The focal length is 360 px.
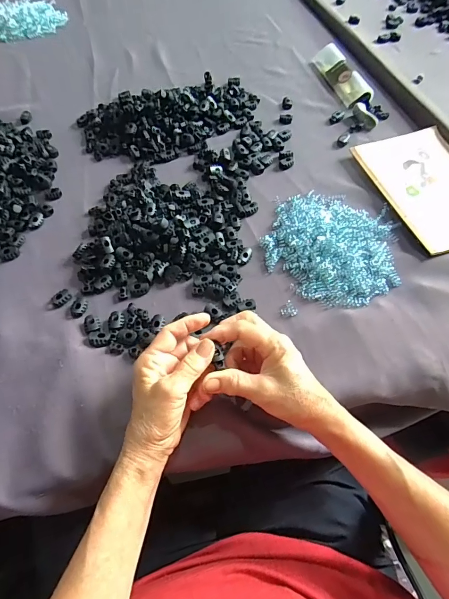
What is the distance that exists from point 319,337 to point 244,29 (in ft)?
2.366

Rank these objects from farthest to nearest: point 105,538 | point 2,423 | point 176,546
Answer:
point 176,546
point 2,423
point 105,538

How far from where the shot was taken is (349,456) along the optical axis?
12.10 inches

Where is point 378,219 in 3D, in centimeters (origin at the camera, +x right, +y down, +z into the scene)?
(20.4, -10.6, 48.1)

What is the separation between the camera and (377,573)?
0.346m

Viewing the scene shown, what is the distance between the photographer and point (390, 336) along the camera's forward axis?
39.4 cm

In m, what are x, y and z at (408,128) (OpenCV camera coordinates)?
(0.302, -0.282, 0.598)

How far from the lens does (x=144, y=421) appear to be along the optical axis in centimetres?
29.8

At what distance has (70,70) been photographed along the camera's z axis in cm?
68.0

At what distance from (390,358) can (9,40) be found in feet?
3.038

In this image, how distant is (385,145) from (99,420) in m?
0.547

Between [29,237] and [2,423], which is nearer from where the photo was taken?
[2,423]

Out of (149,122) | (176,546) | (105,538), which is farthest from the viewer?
(149,122)

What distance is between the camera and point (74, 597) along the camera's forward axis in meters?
0.248

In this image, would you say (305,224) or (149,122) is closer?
(305,224)

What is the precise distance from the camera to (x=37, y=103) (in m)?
0.631

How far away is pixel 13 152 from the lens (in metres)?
0.535

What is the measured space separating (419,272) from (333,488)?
269mm

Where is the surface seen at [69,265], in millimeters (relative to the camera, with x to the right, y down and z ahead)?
(-194, -42, 454)

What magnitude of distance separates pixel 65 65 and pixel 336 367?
73.1cm

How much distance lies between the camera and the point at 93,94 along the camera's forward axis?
0.646 metres

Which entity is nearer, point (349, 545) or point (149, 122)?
point (349, 545)

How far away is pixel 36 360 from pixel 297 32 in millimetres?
798
